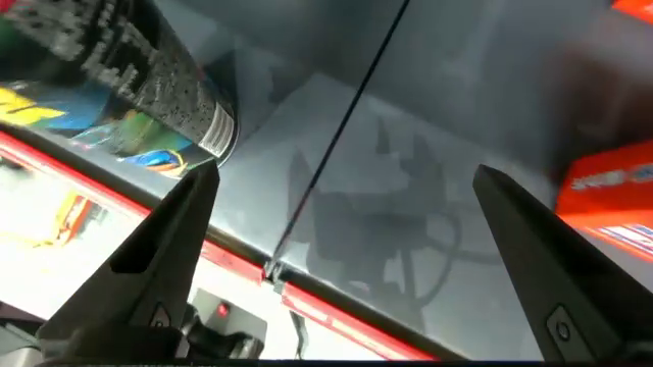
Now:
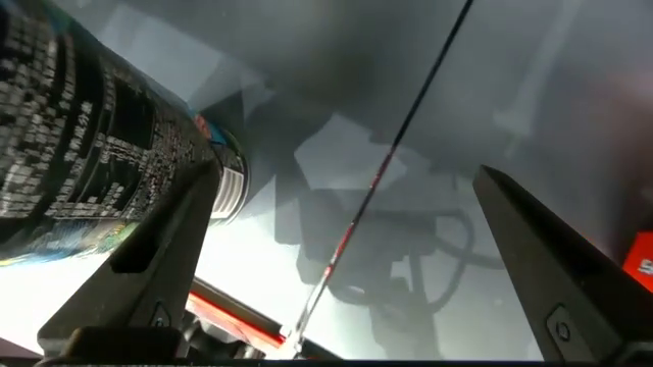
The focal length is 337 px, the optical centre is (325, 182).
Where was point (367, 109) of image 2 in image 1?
[335, 63]
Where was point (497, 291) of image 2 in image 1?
[454, 218]
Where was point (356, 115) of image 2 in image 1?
[325, 69]
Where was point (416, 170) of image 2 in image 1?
[380, 115]
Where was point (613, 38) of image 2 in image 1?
out of view
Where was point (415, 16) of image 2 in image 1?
out of view
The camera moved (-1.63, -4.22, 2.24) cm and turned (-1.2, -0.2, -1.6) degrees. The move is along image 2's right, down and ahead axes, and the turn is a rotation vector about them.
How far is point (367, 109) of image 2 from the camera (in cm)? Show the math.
Match in image 1: (335, 63)
Lens distortion: small
With the camera's turn undone = (335, 63) rotated by (1.2, 0.2, 1.6) degrees = (340, 55)
Shift in y = 55 - 109 = -54 px
Pixels from centre = 55 - 182 = -127 px
Depth = (focal length * move down - pixels from centre * move ahead) / shift = (337 * (-4.22) - (-127) * 2.24) / (-54) = (-1422.14 - (-284.48)) / (-54) = -1137.66 / (-54) = 21.1 cm
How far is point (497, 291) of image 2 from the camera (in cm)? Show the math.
Match in image 1: (454, 218)
Lens distortion: small
With the camera's turn undone = (454, 218) rotated by (1.2, 0.2, 1.6) degrees = (454, 215)
Shift in y = 215 - 291 = -76 px
Pixels from centre = 215 - 182 = 33 px
Depth = (focal length * move down - pixels from centre * move ahead) / shift = (337 * (-4.22) - 33 * 2.24) / (-76) = (-1422.14 - 73.92) / (-76) = -1496.06 / (-76) = 19.7 cm
